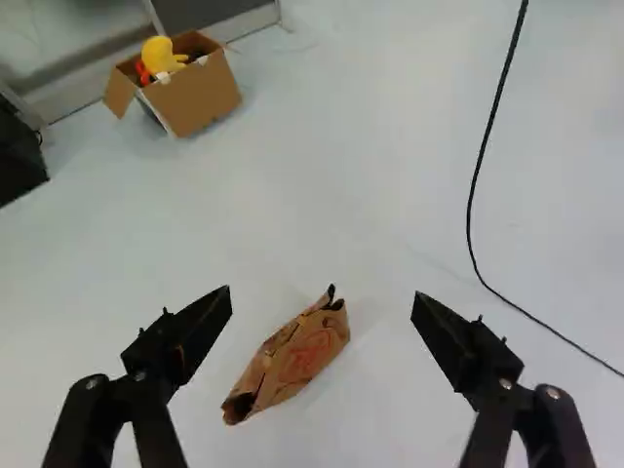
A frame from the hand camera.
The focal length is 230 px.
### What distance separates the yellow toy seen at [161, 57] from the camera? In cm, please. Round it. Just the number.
107

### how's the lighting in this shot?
bright and fairly even

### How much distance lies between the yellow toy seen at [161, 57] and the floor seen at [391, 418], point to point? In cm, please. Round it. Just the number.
180

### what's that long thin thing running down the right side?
It looks like a cable lying in a loose curve.

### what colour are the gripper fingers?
The gripper fingers are black.

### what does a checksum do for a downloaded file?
It lets you check that the file wasn't corrupted or changed along the way.

